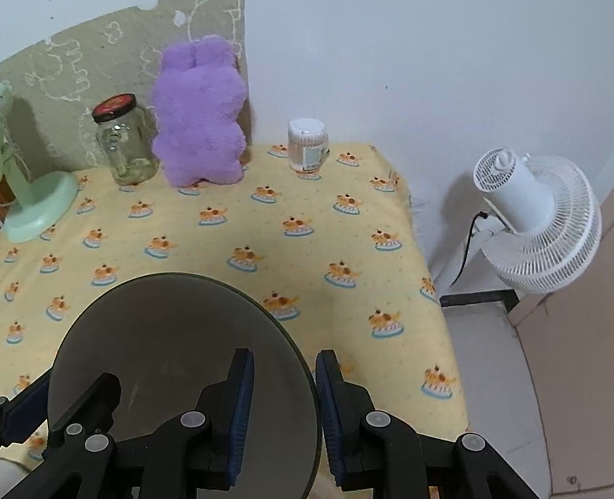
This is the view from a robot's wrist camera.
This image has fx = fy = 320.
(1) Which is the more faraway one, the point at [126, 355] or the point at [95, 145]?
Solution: the point at [95, 145]
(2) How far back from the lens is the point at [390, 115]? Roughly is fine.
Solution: It's about 51 cm away.
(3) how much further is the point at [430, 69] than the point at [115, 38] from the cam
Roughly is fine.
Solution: 11 cm farther.
